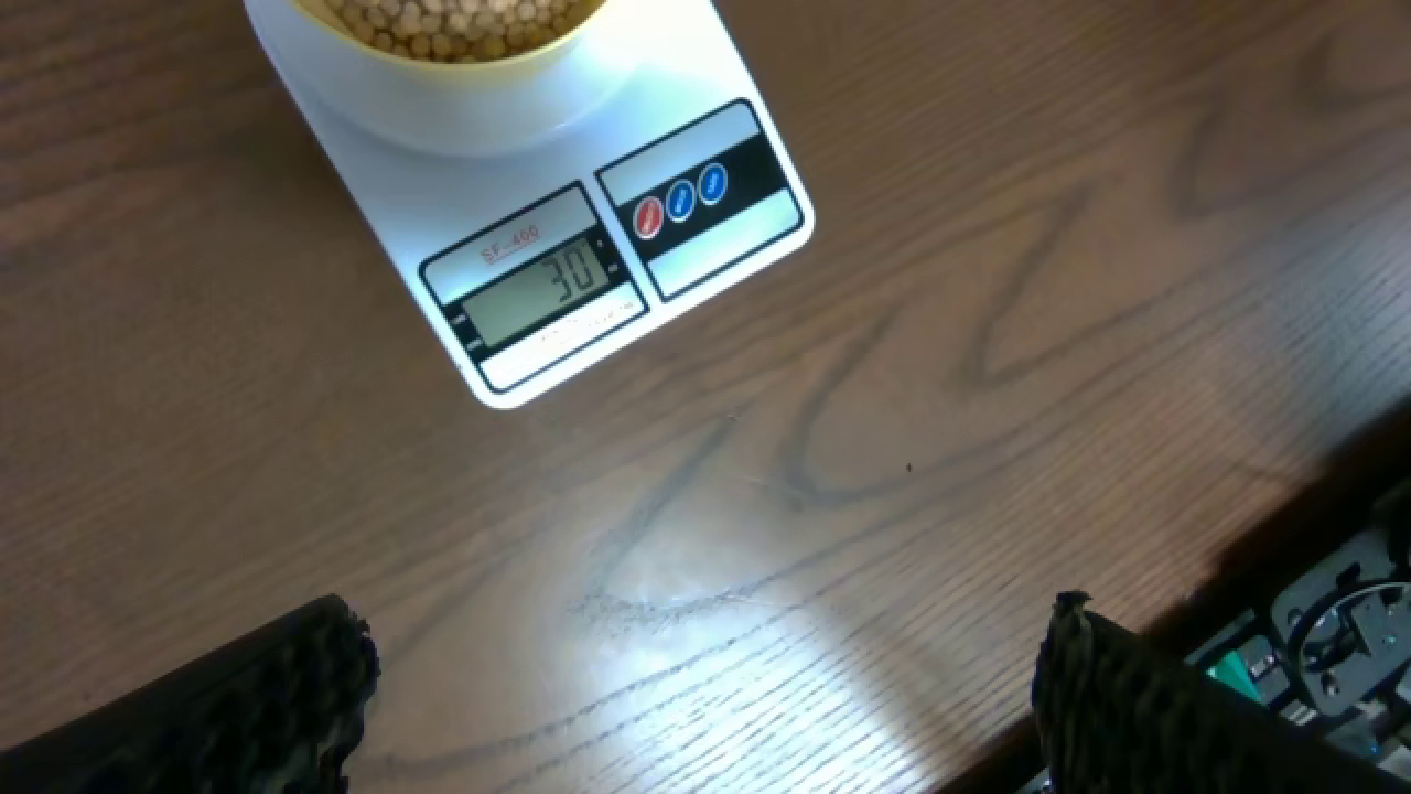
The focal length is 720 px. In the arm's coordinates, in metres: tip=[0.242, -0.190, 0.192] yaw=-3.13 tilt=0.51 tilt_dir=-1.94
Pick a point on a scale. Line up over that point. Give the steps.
Scale: pixel (565, 241)
Where the gripper would land: (608, 487)
Offset right in the picture: about -0.019 m
Offset up in the picture: about 0.094 m
Picture right, in the arm's axes = (cos(yaw), sin(yaw)) = (cos(-3.13), sin(-3.13)) = (-1.000, -0.012)
Picture up, in the arm's axes = (-sin(yaw), cos(yaw)) = (0.012, -1.000)
Move = offset right * picture right + offset up * picture up = -0.019 * (-1.000, -0.012) + 0.094 * (0.012, -1.000) = (0.020, -0.094) m
Target = tip + move = (0.242, -0.190) + (0.020, -0.094) = (0.262, -0.284) m
Length of the move = sqrt(0.020^2 + (-0.094)^2) = 0.096 m
Lined up before moving (within 0.02 m)? 0.096 >= 0.02, so no
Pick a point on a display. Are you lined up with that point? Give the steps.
Display: pixel (552, 285)
Where the gripper would land: (608, 487)
Offset right in the picture: about -0.023 m
Offset up in the picture: about 0.078 m
Picture right, in the arm's axes = (cos(yaw), sin(yaw)) = (cos(-3.13), sin(-3.13)) = (-1.000, -0.012)
Picture up, in the arm's axes = (-sin(yaw), cos(yaw)) = (0.012, -1.000)
Move = offset right * picture right + offset up * picture up = -0.023 * (-1.000, -0.012) + 0.078 * (0.012, -1.000) = (0.024, -0.078) m
Target = tip + move = (0.242, -0.190) + (0.024, -0.078) = (0.266, -0.268) m
Length of the move = sqrt(0.024^2 + (-0.078)^2) = 0.082 m
Lined up (within 0.02 m)? 0.082 >= 0.02, so no
